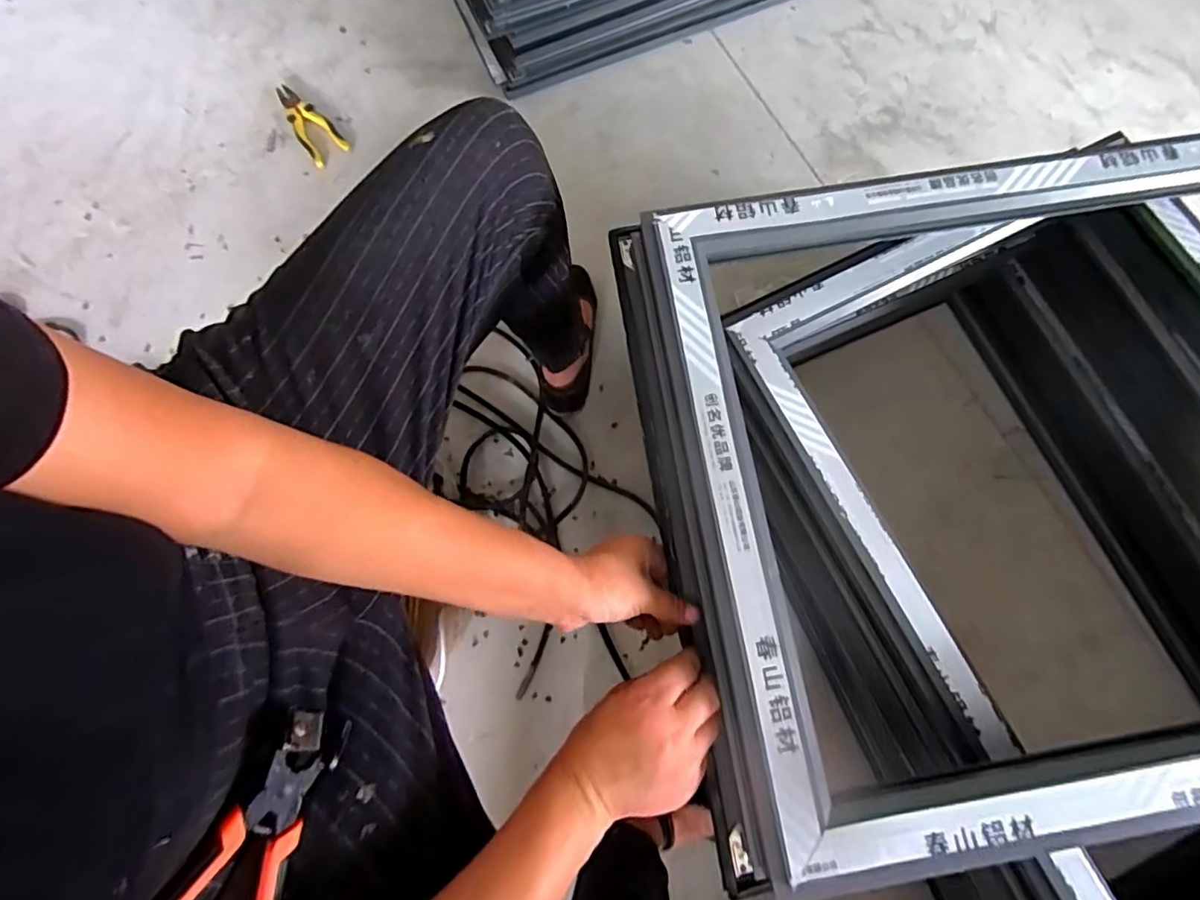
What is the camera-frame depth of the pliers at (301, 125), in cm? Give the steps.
Edges: (275, 91), (325, 158)
Actual size parallel to the image plane ≈ 15.5 cm
Apparent size = √((325 - 275)² + (158 - 91)²) = 84 px
Focal length ≈ 580 px
Depth = focal length × actual size / apparent size = 580 × 15.5 / 84 = 107.0 cm
